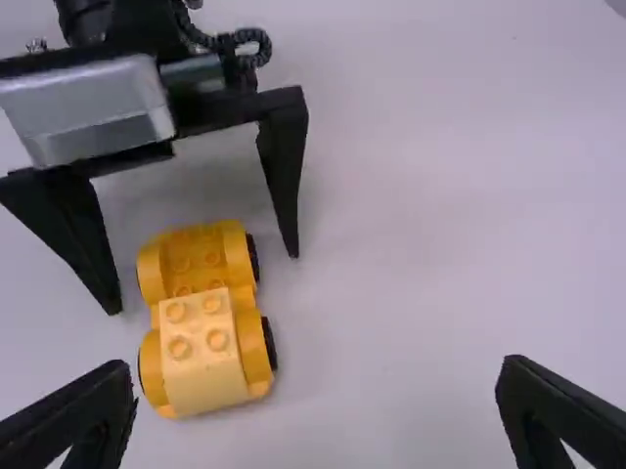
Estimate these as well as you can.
Camera-to-pixel (366, 17) range, in millimeters?

341 mm

How much distance lies between pixel (273, 138) and pixel (574, 156), point to point, in millimeters?

221 mm

Depth of pixel (59, 150) from the viewer, in millimeters?

121 mm

What's the depth to pixel (111, 275), in millimeters?

196 mm

